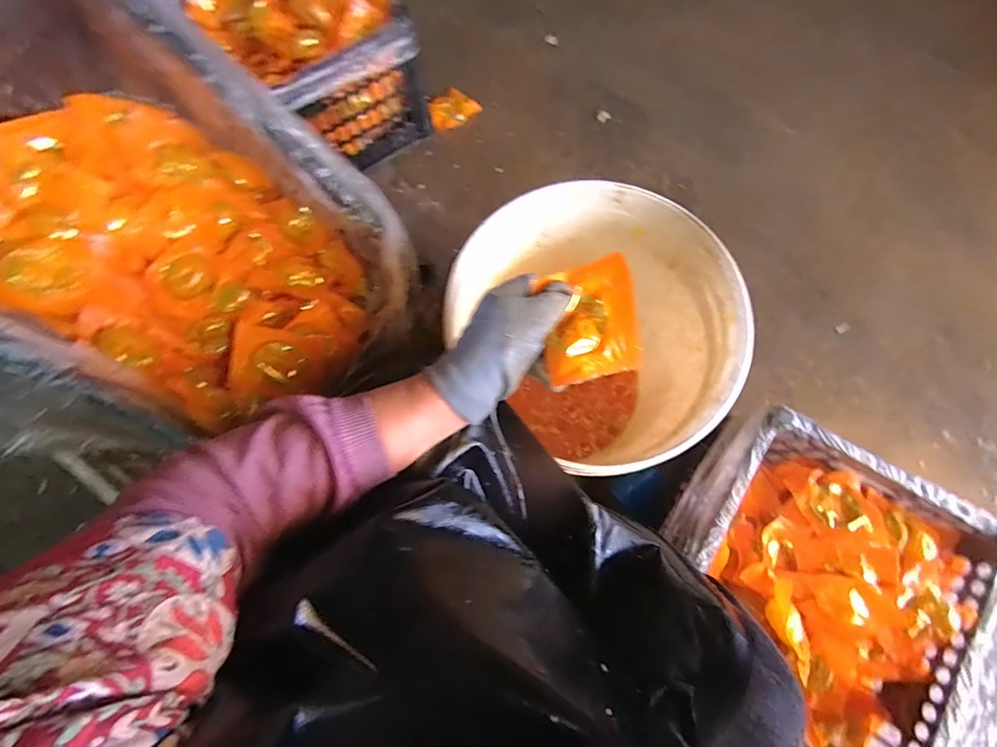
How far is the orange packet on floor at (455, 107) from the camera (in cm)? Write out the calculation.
Edges: (433, 128), (477, 101)
Real size ≈ 10.7 cm
Apparent size = √((477 - 433)² + (128 - 101)²) = 52 px
Focal length ≈ 450 px
Distance = focal length × real size / apparent size = 450 × 10.7 / 52 = 92.6 cm
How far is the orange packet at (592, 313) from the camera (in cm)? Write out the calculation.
Edges: (588, 262), (588, 381)
Real size ≈ 10.0 cm
Apparent size = 381 - 262 = 119 px
Distance = focal length × real size / apparent size = 450 × 10.0 / 119 = 37.8 cm
